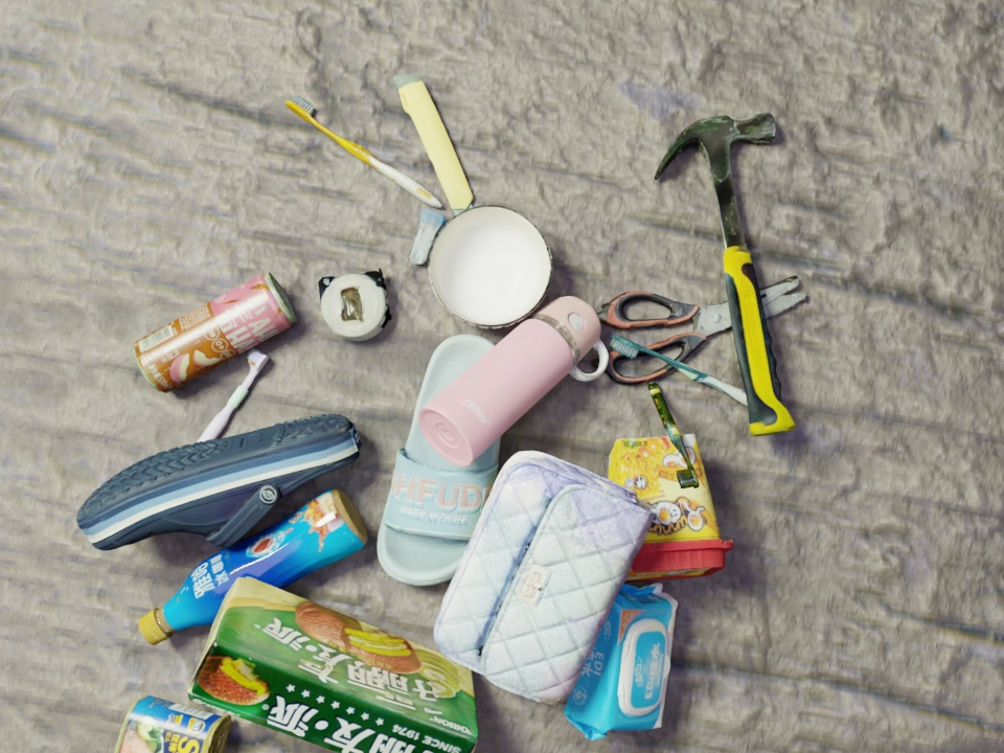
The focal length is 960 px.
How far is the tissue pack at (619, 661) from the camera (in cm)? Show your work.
Opposite edges: (625, 584), (603, 738)
Actual size across the view ≈ 14.3 cm
Size in pixels = √((625 − 603)² + (738 − 584)²) = 156 px
Depth = focal length × actual size ÷ size in pixels = 960 × 14.3 ÷ 156 = 88.0 cm
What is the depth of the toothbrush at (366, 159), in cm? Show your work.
Opposite edges: (290, 100), (441, 209)
Actual size across the view ≈ 18.7 cm
Size in pixels = √((441 − 290)² + (209 − 100)²) = 186 px
Depth = focal length × actual size ÷ size in pixels = 960 × 18.7 ÷ 186 = 96.5 cm
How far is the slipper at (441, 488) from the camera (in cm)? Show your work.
Opposite edges: (487, 339), (403, 583)
Actual size across the view ≈ 24.4 cm
Size in pixels = √((487 − 403)² + (583 − 339)²) = 258 px
Depth = focal length × actual size ÷ size in pixels = 960 × 24.4 ÷ 258 = 90.8 cm
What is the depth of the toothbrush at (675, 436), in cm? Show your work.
Opposite edges: (655, 383), (690, 487)
Actual size across the view ≈ 10.0 cm
Size in pixels = √((690 − 655)² + (487 − 383)²) = 110 px
Depth = focal length × actual size ÷ size in pixels = 960 × 10.0 ÷ 110 = 87.3 cm
